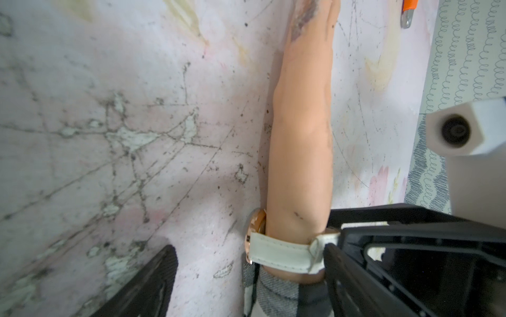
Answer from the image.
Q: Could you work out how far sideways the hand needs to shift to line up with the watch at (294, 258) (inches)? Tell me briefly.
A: Probably 1 inch right.
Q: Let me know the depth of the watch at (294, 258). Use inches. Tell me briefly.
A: Looks like 4 inches.
